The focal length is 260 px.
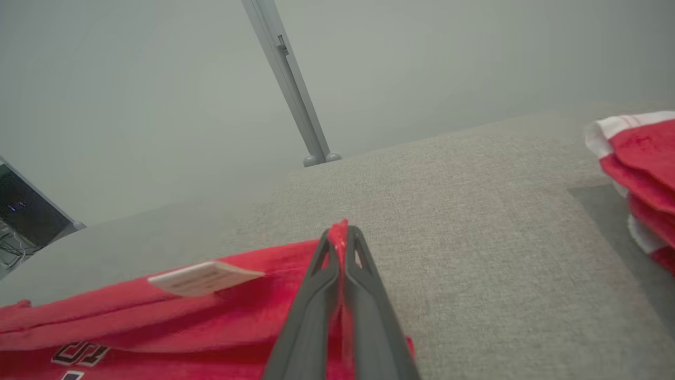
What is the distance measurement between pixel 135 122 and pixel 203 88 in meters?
0.240

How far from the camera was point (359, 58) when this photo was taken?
0.510 meters

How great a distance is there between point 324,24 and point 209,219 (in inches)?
16.63

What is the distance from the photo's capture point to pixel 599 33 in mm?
422

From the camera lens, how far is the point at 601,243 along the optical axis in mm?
137

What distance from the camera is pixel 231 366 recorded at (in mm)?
139

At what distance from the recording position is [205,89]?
0.602m

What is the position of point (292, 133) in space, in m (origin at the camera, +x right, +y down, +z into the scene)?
(-0.107, -0.189, 0.648)

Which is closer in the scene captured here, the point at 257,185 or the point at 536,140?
the point at 536,140

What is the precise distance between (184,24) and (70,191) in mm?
764

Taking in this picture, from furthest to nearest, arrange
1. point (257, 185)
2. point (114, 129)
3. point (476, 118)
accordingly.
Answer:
point (114, 129), point (476, 118), point (257, 185)

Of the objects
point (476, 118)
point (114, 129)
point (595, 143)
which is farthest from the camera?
point (114, 129)

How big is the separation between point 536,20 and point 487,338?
1.864 ft

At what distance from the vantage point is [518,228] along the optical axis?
16.1 cm

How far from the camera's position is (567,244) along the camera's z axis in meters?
0.143

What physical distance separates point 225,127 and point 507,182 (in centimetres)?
64.6

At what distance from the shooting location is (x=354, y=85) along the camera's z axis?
543mm

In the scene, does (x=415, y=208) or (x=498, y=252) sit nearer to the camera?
(x=498, y=252)

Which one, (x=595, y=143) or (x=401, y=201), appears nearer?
(x=595, y=143)

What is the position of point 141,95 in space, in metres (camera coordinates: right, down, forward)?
(-0.478, -0.280, 0.629)

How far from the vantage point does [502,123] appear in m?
0.282

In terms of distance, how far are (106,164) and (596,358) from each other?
107.0 cm

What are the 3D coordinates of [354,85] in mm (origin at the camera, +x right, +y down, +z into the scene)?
(41, -259, 543)
